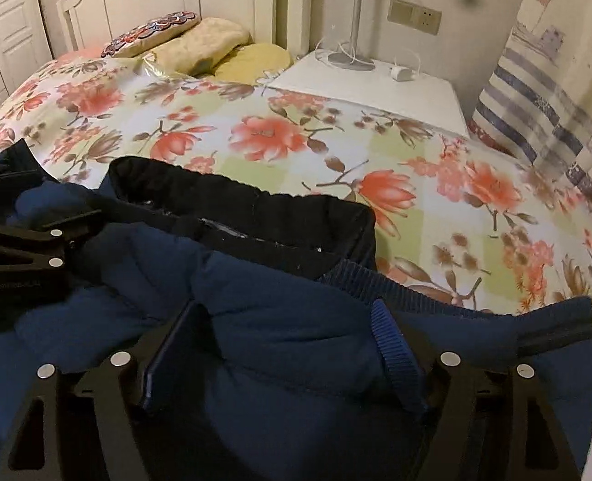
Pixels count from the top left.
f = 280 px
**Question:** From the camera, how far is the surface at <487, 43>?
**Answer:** Roughly 58.8 cm.

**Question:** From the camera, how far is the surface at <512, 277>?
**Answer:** Roughly 17.3 cm.

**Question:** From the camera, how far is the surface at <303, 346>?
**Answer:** Roughly 9.9 cm.

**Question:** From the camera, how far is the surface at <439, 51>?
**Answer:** Roughly 69.4 cm.

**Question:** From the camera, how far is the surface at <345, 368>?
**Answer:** Roughly 9.2 cm.

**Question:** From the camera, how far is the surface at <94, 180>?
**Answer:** Roughly 21.9 cm.

